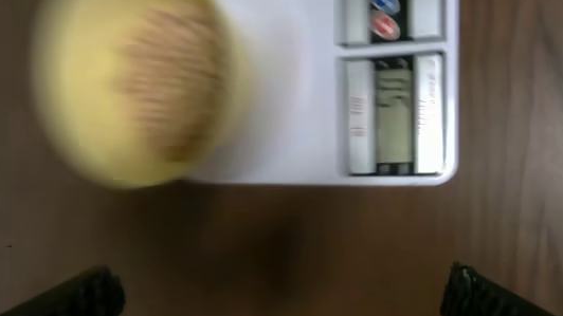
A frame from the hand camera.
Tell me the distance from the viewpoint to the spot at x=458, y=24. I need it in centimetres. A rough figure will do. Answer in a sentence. The estimated depth of the spot at x=458, y=24 from the camera is 19 centimetres.
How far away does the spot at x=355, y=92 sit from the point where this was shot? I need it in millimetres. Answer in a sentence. Measured from the camera, the spot at x=355, y=92 is 199 millimetres away.
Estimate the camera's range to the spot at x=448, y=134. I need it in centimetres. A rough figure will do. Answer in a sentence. The spot at x=448, y=134 lies at roughly 19 centimetres from the camera.
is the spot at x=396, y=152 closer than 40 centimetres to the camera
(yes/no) yes
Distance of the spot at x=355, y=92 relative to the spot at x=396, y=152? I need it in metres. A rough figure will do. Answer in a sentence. The vector from the spot at x=396, y=152 to the spot at x=355, y=92 has a length of 0.04 metres.
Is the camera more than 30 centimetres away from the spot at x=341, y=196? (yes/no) no
